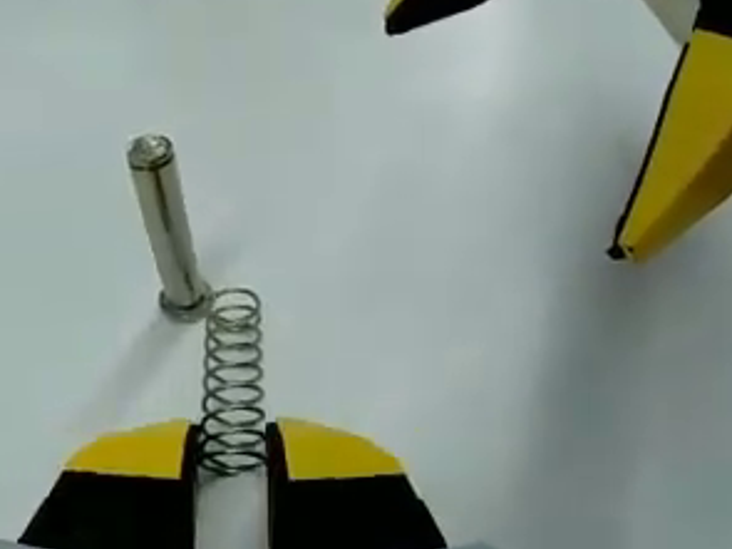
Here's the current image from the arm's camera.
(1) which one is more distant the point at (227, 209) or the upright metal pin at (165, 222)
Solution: the point at (227, 209)
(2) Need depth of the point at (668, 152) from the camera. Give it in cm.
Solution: 8.5 centimetres
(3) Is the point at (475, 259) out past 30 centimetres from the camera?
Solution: no
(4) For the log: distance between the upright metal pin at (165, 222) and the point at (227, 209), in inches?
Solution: 2.6 inches
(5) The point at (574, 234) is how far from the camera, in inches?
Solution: 7.4 inches
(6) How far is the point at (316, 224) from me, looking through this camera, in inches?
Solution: 7.3 inches
